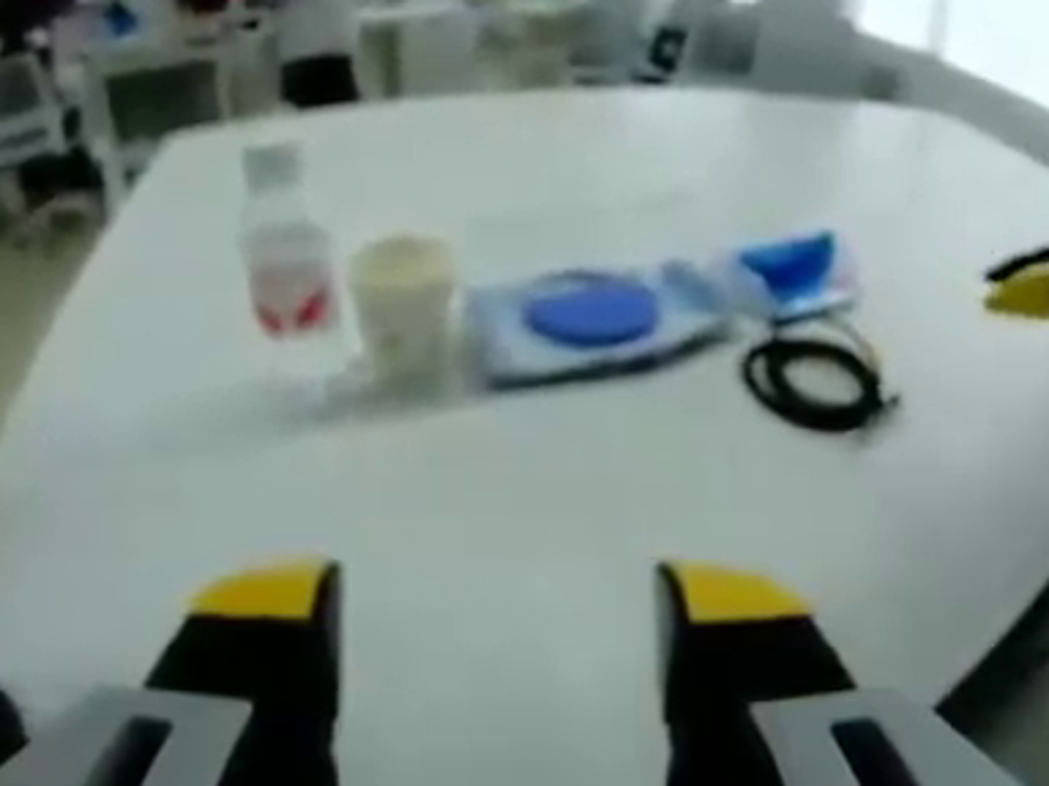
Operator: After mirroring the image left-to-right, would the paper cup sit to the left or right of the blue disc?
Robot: right
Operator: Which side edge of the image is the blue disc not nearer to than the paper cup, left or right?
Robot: left
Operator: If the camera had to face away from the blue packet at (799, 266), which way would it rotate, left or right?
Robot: left
